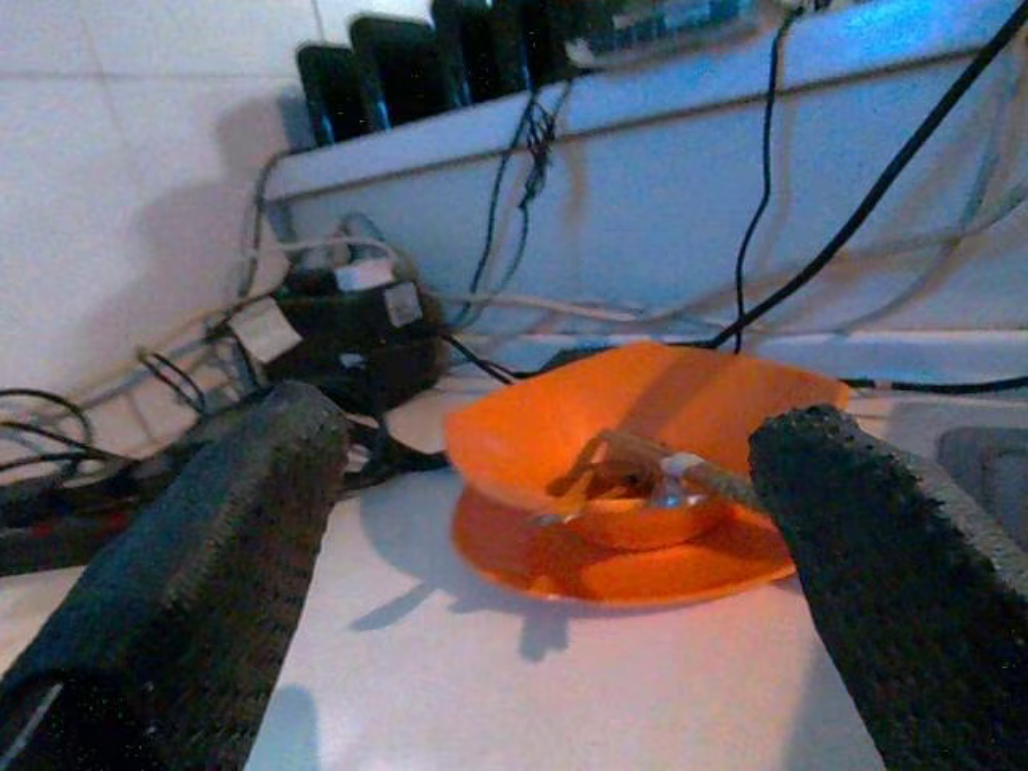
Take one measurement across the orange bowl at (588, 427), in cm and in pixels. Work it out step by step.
True size ≈ 20.2 cm
Endpoints: (449, 454), (837, 380)
Size in the image = √((837 - 449)² + (454 - 380)²) = 395 px
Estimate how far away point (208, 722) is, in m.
0.06
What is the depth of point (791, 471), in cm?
9.1
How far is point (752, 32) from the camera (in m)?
0.40
